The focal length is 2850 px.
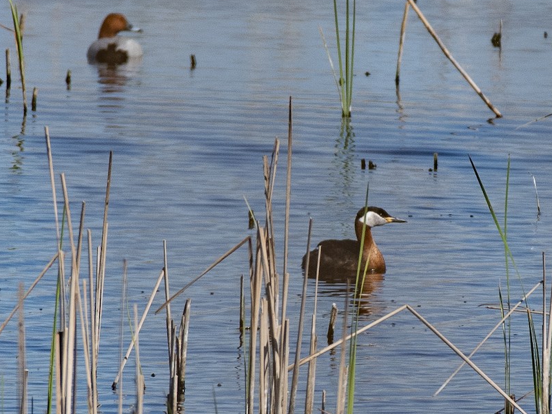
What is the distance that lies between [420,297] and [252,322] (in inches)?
325

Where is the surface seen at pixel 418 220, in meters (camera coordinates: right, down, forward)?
(1.22, 0.12, 24.39)

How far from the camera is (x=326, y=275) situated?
70.3 ft

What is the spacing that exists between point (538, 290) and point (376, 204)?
6.32 metres

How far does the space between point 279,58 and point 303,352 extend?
28.2 m

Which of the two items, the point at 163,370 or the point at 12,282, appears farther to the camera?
the point at 12,282

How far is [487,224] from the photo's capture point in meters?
23.8

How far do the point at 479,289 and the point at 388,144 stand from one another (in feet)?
39.5

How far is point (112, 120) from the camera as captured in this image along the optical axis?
33.5m

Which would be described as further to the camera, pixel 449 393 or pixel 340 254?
pixel 340 254

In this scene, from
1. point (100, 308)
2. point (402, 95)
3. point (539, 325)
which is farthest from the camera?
point (402, 95)

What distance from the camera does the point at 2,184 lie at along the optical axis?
83.9 ft

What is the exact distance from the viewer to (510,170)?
28.7m

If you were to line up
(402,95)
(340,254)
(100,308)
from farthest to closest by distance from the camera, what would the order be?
1. (402,95)
2. (340,254)
3. (100,308)

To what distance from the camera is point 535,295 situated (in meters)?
18.8

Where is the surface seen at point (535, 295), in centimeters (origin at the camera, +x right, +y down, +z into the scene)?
(171, 58, 1880)

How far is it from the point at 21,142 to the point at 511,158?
5.14 m

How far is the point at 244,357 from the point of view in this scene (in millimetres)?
14122

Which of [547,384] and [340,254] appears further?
[340,254]

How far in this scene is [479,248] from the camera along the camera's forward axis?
21986 millimetres

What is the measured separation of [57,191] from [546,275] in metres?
5.47

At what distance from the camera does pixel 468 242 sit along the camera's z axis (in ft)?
73.6

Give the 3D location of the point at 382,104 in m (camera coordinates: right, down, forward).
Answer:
(1.37, -1.32, 36.61)
